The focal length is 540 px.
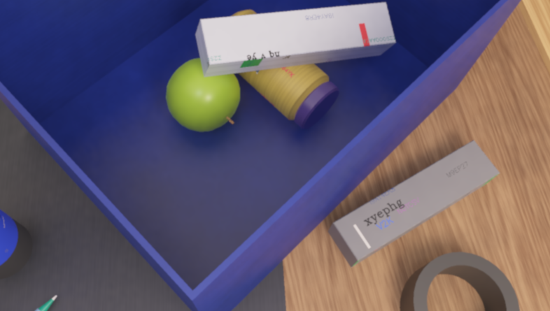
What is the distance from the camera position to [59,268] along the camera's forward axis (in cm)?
54.8

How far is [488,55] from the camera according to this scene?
2.231ft

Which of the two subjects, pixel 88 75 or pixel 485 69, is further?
pixel 485 69

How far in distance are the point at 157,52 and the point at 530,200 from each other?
46.2cm

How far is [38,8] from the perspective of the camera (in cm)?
48.5

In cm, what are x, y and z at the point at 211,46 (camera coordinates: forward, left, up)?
(51.5, 6.0, 10.4)

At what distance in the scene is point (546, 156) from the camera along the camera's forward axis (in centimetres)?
63.0

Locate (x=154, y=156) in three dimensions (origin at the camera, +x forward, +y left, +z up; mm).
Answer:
(597, 133, -2)

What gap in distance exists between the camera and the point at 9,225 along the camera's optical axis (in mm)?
502

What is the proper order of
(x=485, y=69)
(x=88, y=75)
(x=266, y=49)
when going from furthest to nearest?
(x=485, y=69) > (x=88, y=75) > (x=266, y=49)

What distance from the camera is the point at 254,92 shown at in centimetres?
63.6

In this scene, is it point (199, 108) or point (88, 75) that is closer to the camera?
point (199, 108)

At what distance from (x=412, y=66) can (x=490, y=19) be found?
22.3 centimetres

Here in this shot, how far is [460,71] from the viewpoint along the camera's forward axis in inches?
21.91

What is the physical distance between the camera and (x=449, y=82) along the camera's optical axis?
54.7 centimetres

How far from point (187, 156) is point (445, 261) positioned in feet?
0.950

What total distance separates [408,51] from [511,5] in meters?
0.197

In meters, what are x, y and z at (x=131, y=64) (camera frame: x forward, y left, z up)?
(0.640, 0.169, 0.107)

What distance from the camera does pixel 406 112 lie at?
46.1 centimetres

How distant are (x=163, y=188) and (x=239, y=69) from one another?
0.153 metres

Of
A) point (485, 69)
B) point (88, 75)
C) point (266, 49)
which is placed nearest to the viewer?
point (266, 49)

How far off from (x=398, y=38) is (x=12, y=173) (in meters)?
0.471
